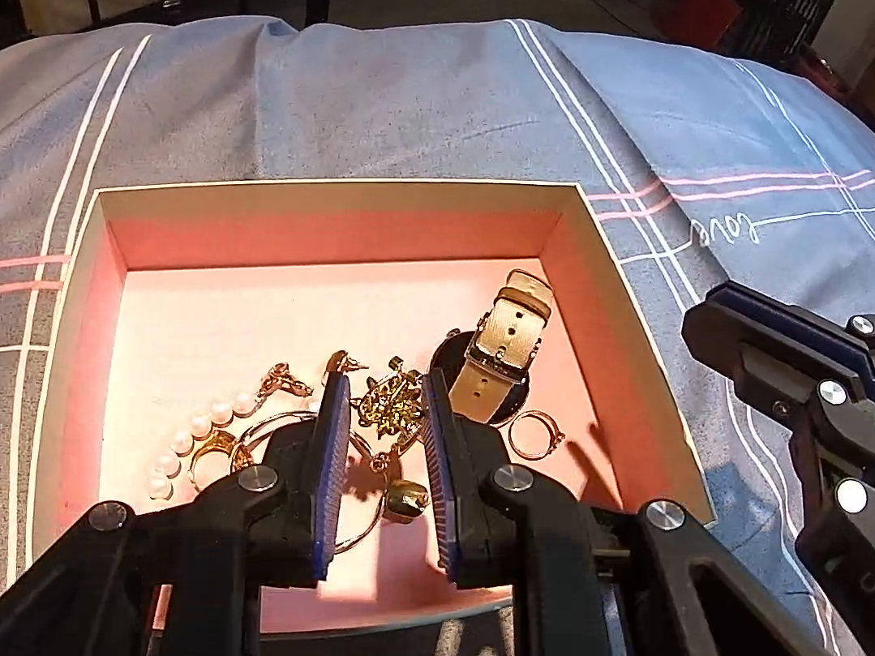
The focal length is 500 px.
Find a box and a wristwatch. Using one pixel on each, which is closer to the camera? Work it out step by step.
Box: pixel (193, 286), depth ≈ 19.8 cm
Wristwatch: pixel (508, 334), depth ≈ 14.1 cm
Compare the depths: 14.1 < 19.8
Closer to the camera: wristwatch
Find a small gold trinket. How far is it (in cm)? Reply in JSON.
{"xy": [405, 499], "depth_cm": 15.5}
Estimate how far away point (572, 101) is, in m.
0.319
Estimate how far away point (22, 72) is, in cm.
25.2
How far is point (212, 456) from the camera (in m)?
0.156
